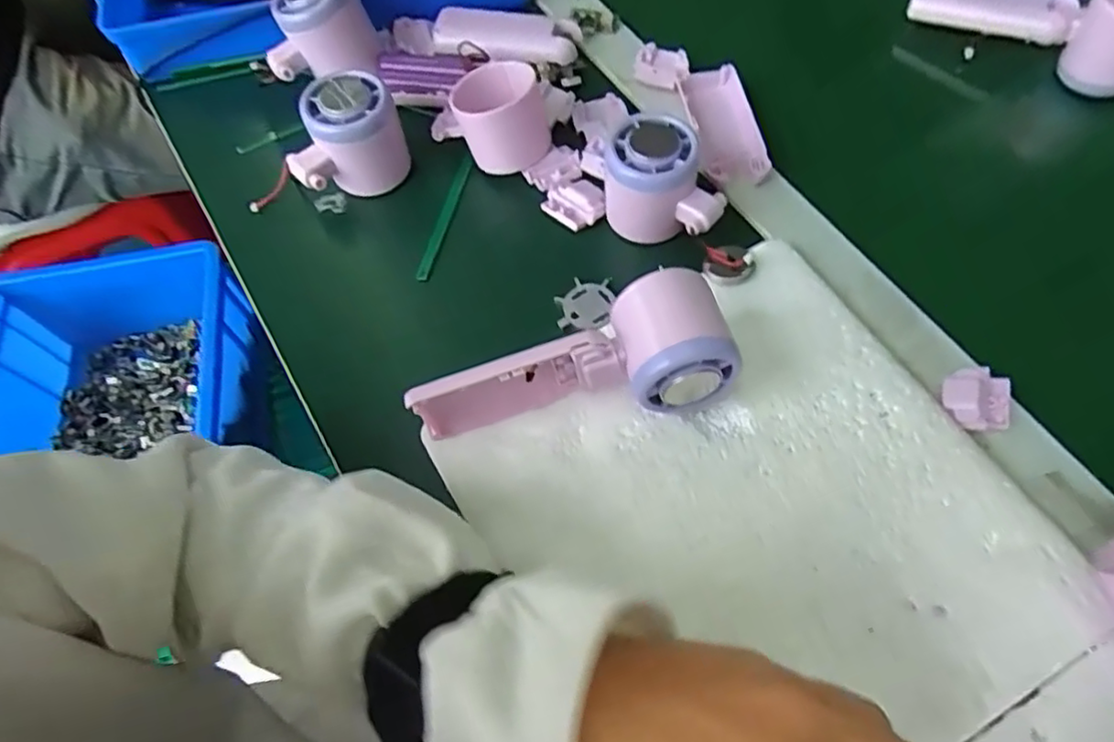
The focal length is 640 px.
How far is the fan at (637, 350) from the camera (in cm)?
32.4
